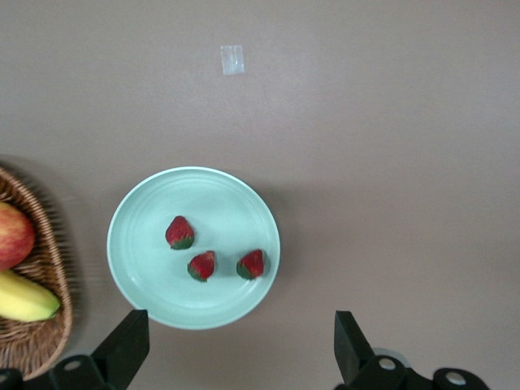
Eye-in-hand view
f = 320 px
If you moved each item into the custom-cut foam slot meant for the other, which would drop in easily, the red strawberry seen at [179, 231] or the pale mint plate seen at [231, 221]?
The red strawberry.
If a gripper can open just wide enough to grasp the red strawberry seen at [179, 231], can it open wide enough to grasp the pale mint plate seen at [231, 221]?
No.
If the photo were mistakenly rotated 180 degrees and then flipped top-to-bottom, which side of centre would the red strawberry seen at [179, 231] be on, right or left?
Right.
